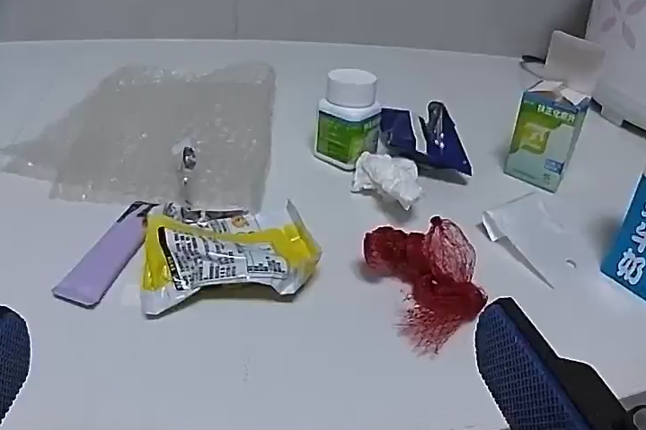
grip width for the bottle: 0.045 m.
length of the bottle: 0.075 m.
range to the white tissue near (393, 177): 0.368 m.
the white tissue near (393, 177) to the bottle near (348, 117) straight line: 0.059 m.
